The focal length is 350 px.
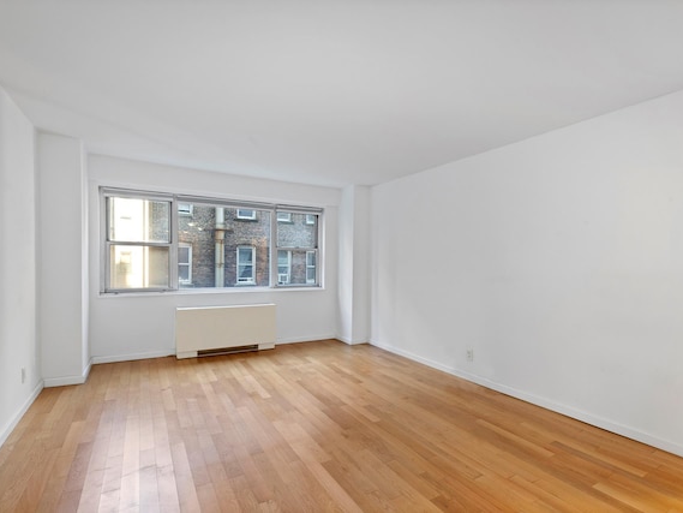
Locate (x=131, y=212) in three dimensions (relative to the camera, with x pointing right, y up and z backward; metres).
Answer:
(-2.78, 0.59, -4.62)

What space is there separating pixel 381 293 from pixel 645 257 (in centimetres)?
327

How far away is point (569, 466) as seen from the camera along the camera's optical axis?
7.50 feet

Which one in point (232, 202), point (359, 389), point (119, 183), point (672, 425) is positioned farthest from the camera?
point (232, 202)

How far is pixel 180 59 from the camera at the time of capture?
2.10 metres

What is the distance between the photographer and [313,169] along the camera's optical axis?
4.65m

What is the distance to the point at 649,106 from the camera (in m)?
2.59

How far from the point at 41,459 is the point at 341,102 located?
3.20 m

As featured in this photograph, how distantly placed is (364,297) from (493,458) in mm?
3397

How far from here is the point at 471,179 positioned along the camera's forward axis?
156 inches

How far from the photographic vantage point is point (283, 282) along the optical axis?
226 inches

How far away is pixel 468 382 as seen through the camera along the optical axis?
388cm

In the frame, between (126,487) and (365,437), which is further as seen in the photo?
(365,437)

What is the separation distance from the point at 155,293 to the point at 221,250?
1054 mm

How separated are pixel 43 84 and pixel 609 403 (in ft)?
16.0

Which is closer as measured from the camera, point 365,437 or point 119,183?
point 365,437

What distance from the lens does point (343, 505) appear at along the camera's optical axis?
6.21 ft

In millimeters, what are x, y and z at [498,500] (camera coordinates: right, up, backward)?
(874, -1355, -1948)

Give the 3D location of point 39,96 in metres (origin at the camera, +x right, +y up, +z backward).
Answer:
(-2.31, 1.22, -2.66)

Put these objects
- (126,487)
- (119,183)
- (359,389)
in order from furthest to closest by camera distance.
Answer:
(119,183), (359,389), (126,487)

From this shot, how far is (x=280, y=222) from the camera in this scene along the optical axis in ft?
18.7

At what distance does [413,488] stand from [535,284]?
7.24 ft

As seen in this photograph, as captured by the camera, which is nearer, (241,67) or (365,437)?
(241,67)
